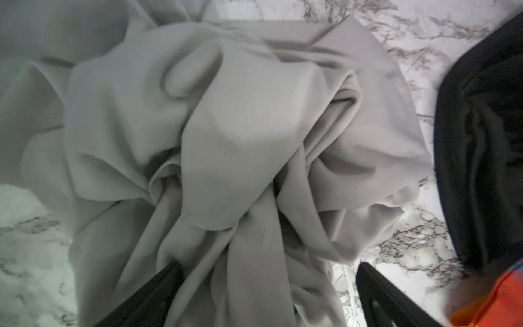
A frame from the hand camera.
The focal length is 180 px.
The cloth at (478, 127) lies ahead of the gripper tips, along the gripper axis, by 101 mm.
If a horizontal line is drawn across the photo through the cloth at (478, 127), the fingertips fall below it.
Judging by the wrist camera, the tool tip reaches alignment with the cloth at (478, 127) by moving up.
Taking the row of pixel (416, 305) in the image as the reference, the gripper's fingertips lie above it.
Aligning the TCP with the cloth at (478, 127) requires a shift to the right.
